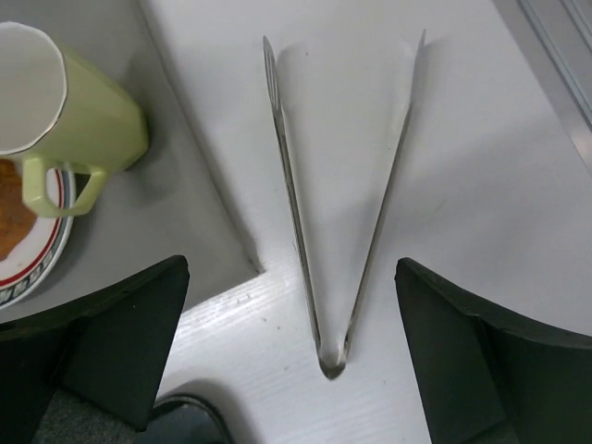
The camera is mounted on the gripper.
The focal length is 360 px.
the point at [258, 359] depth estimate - 30.0 centimetres
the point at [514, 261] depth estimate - 27.7 centimetres
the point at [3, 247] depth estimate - 32.0 centimetres
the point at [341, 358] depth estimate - 29.1 centimetres
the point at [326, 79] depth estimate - 30.5 centimetres
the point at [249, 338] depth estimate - 30.2 centimetres
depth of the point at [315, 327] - 29.5 centimetres
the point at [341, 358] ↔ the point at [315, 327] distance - 3.2 centimetres
